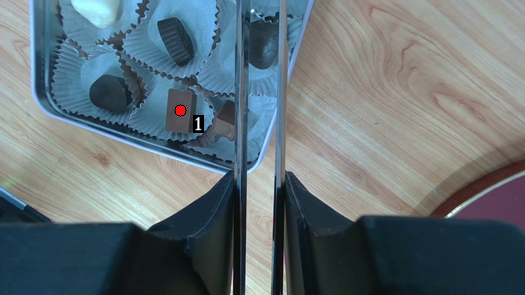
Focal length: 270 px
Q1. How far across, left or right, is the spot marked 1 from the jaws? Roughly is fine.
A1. 6 cm to the left.

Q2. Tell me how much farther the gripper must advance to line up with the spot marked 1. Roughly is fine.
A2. 8 cm.

